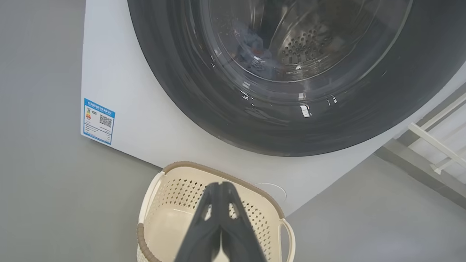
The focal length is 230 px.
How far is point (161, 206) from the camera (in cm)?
49.5
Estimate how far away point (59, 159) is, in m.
0.48
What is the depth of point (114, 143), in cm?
51.7
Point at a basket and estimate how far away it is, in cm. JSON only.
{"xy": [180, 182], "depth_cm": 47.9}
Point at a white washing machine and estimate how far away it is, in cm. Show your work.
Position in the image: (257, 80)
Edge pixels: (81, 99), (443, 99)
Size in the image = 443 - 81 = 362 px
Actual size ≈ 64.1 cm
Distance from the camera = focal length · actual size / size in the image = 230 · 64.1 / 362 = 40.7 cm
